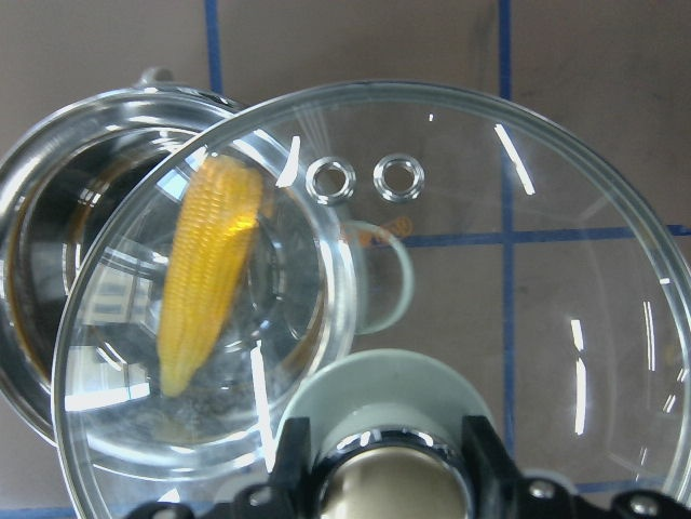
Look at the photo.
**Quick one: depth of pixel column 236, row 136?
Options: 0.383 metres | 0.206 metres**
0.206 metres

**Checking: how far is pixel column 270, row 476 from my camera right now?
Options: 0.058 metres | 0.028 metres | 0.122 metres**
0.122 metres

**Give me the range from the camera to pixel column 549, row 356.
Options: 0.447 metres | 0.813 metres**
0.447 metres

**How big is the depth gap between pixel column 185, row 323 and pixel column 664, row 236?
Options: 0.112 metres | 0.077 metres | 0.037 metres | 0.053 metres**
0.053 metres

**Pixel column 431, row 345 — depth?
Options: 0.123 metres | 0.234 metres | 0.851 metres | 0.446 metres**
0.446 metres

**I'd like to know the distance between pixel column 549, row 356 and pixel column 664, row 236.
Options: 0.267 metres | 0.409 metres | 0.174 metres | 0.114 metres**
0.267 metres

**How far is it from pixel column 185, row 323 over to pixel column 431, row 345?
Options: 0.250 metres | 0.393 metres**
0.250 metres

